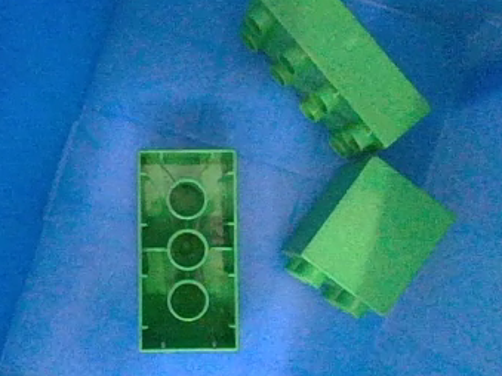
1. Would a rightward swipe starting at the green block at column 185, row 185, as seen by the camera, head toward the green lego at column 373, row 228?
yes
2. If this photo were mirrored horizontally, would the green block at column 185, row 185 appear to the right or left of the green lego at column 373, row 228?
right
